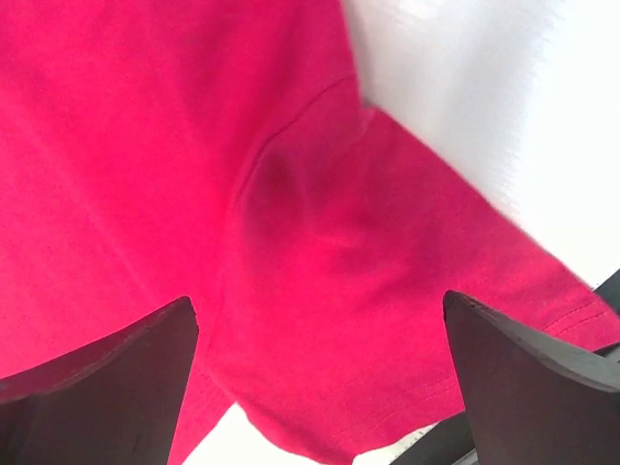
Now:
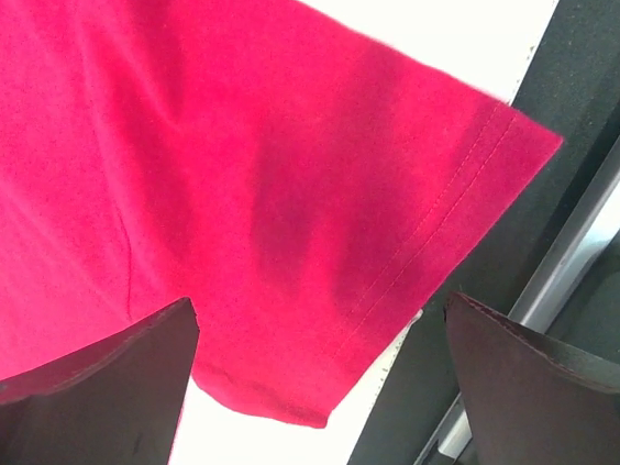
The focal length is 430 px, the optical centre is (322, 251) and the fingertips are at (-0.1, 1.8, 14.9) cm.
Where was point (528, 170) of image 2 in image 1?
[598, 342]
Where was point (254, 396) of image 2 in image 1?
[299, 438]
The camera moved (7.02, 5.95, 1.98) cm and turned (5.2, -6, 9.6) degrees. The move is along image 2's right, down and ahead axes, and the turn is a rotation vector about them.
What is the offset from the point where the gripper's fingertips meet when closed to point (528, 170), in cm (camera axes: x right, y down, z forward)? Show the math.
Same point in image 1: (598, 342)
Lens distortion: small
With the camera's turn undone = (598, 342) rotated by (-5.2, 6, -9.6) degrees = (689, 336)
Disparity in y = 336 - 170 = 166 px
Pixels from centre = 336 - 251 = 85 px
Depth = (focal length * move down - pixels from centre * move ahead) / disparity = (430 * 5.95 - 85 * 1.98) / 166 = (2558.5 - 168.3) / 166 = 2390.2 / 166 = 14.4 cm
Right of the camera = (x - centre x) * depth / focal length = (528 - 322) * 14.4 / 430 = 6.9 cm
Down from the camera = (y - centre y) * depth / focal length = (170 - 251) * 14.4 / 430 = -2.7 cm
Offset = (right, down, depth) - fingertips = (6.9, -2.7, 14.4) - (-0.1, 1.8, 14.9) = (7.0, -4.5, -0.5) cm
Would closing now pinch that exact spot? no
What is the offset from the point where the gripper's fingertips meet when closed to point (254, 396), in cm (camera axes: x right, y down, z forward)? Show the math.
Same point in image 1: (299, 438)
Lens distortion: small
With the camera's turn undone = (299, 438) rotated by (-5.2, 6, -9.6) degrees = (380, 485)
Disparity in x = 380 - 254 = 126 px
Pixels from centre = 380 - 322 = 58 px
Depth = (focal length * move right - pixels from centre * move ahead) / disparity = (430 * 7.02 - 58 * 1.98) / 126 = (3018.6 - 114.84) / 126 = 2903.76 / 126 = 23.0 cm
Right of the camera = (x - centre x) * depth / focal length = (254 - 322) * 23.0 / 430 = -3.6 cm
Down from the camera = (y - centre y) * depth / focal length = (396 - 251) * 23.0 / 430 = 7.8 cm
Offset = (right, down, depth) - fingertips = (-3.6, 7.8, 23.0) - (-0.1, 1.8, 14.9) = (-3.5, 6.0, 8.1) cm
Would closing now pinch that exact spot? no
